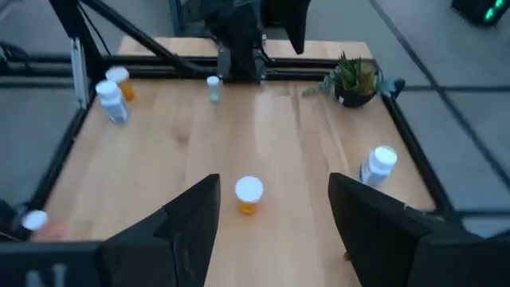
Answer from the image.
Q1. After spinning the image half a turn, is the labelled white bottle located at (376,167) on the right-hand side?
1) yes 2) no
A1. 2)

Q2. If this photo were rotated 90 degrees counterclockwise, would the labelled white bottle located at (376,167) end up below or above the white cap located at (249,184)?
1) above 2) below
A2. 1)

